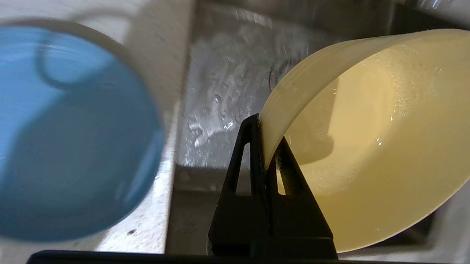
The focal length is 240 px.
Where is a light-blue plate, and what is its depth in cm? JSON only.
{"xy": [69, 132], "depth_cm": 23.9}
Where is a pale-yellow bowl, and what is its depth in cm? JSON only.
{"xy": [371, 139], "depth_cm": 16.7}
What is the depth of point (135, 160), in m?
0.263
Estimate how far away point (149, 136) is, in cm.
26.0
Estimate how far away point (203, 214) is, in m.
0.324
